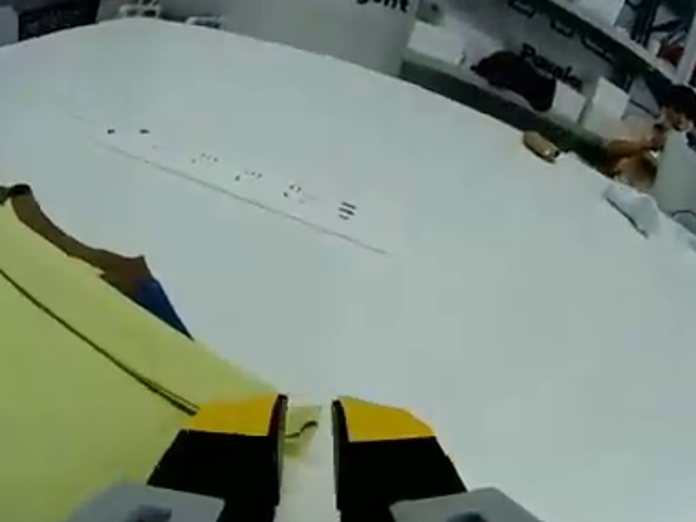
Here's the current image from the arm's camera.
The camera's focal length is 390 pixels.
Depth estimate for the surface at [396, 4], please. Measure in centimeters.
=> 195.8 cm
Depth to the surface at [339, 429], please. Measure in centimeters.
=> 9.3 cm
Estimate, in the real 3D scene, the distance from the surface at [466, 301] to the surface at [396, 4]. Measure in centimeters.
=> 231.3 cm
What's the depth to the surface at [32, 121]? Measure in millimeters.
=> 268 mm
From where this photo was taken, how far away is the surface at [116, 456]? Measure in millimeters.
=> 116 mm
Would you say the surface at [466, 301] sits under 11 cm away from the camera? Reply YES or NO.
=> NO
